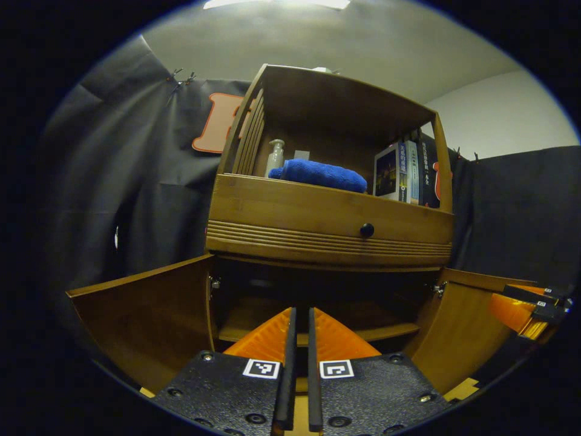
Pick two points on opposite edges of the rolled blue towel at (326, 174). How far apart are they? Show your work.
True span ≈ 16.8 cm
Edge pixels: (280, 167), (366, 181)
Apparent span = √((366 − 280)² + (181 − 167)²) = 87 px
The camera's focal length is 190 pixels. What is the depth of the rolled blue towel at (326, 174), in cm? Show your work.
Depth = focal length × true span ÷ apparent span = 190 × 16.8 ÷ 87 = 36.7 cm
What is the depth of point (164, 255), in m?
0.519
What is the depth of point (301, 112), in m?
0.588
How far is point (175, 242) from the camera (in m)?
0.550
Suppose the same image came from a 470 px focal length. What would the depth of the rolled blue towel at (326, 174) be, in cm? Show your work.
Depth = focal length × true span ÷ apparent span = 470 × 16.8 ÷ 87 = 90.8 cm
